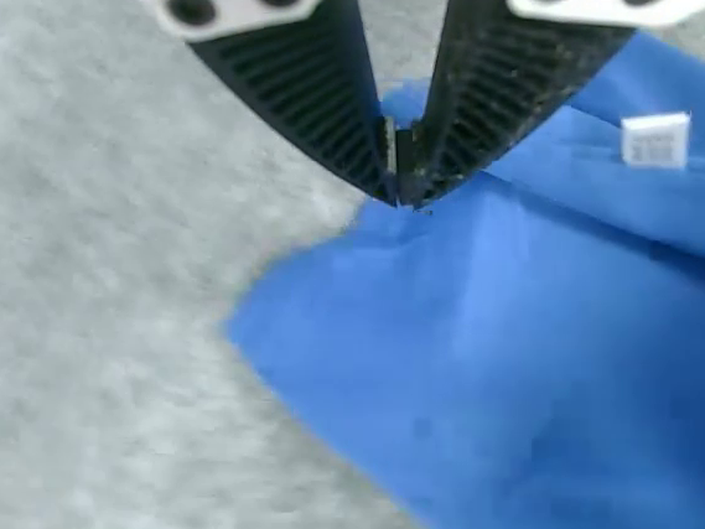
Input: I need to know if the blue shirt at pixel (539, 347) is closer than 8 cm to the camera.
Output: No
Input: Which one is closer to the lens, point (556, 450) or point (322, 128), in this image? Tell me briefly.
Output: Point (322, 128).
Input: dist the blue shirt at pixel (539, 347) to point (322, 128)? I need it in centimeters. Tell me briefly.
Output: Approximately 10.8 cm.
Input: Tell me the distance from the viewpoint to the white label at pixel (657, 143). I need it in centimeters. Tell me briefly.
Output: Its depth is about 18.7 cm.
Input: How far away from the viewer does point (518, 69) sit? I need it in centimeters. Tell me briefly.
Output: Point (518, 69) sits about 8.9 cm away.
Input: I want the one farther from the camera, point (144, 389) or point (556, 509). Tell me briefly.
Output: Point (144, 389) is the farther one.
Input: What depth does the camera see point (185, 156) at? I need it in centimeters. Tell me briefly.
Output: 21.6 cm, roughly.
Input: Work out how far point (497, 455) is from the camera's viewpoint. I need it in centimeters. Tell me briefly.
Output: About 17.0 cm from the camera.
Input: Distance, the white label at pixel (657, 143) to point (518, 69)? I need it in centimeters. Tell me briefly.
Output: About 12.4 cm.
